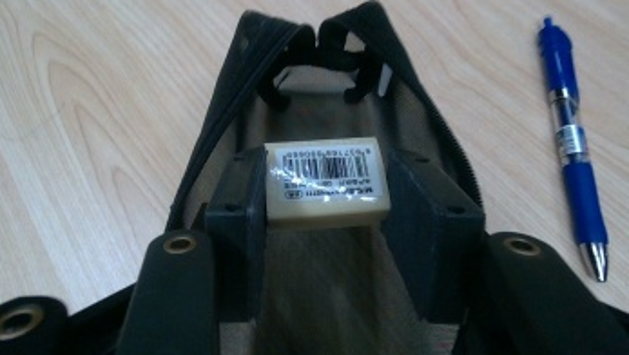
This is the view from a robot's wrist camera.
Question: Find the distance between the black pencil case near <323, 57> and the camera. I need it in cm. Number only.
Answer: 18.8

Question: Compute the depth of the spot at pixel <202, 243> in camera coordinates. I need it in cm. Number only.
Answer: 6.9

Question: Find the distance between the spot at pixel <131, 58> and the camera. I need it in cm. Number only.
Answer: 22.6

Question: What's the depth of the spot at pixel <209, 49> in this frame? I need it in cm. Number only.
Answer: 22.9

